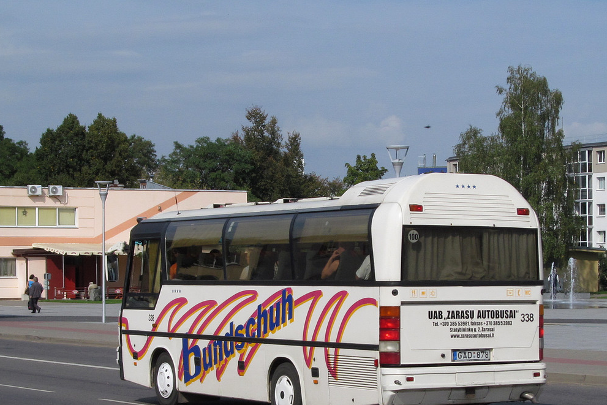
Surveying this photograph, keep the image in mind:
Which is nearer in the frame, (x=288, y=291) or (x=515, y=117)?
(x=288, y=291)

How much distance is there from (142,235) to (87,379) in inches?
187

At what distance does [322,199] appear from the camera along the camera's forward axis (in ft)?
37.9

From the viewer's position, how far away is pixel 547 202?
63180 millimetres

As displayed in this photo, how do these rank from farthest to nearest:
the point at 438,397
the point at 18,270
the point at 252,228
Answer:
1. the point at 18,270
2. the point at 252,228
3. the point at 438,397

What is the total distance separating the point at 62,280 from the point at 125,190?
776 cm

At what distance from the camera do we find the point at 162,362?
1375 centimetres

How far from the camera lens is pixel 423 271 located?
1024cm

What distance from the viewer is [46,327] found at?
33.4m

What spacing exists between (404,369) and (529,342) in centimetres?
181

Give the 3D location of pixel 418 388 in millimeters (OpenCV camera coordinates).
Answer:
(1263, 2047, 9934)

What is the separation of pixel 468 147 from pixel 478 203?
56.8 metres

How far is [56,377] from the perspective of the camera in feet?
59.8

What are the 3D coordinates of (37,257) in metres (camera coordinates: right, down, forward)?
(-18.27, 3.75, 62.66)

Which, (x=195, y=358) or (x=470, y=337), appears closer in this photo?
(x=470, y=337)

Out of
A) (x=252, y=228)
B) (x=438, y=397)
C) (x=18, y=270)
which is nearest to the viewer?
(x=438, y=397)

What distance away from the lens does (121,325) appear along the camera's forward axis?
1470cm

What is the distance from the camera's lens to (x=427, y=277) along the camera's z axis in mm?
10257

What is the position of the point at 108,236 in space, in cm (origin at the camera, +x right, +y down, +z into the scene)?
(-1400, 246, 6535)

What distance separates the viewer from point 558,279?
7096 centimetres

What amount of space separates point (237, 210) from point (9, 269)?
179 ft

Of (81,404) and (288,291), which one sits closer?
(288,291)

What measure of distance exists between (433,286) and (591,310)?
35.3 m
